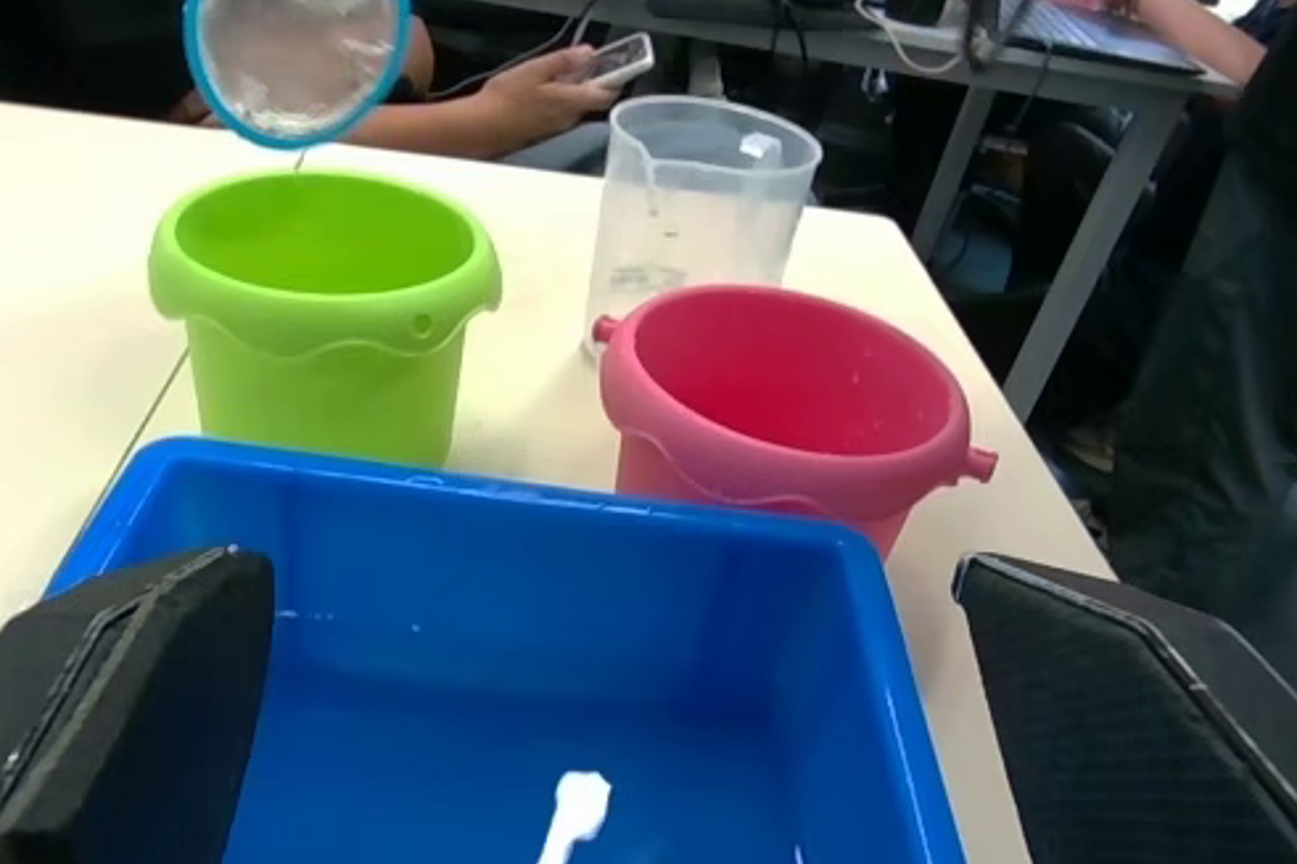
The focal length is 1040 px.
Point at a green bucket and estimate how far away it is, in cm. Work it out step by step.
Pixel: (315, 379)
Opposite edges: (151, 287), (463, 330)
Size in pixels = √((463 - 151)² + (330 - 287)²) = 315 px
True size ≈ 9.3 cm
Depth = focal length · true size / size in pixels = 1040 · 9.3 / 315 = 30.7 cm
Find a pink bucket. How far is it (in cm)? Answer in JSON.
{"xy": [775, 400], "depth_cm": 37.2}
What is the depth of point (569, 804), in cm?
26.0
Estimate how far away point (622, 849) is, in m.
0.25
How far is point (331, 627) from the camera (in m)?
0.28
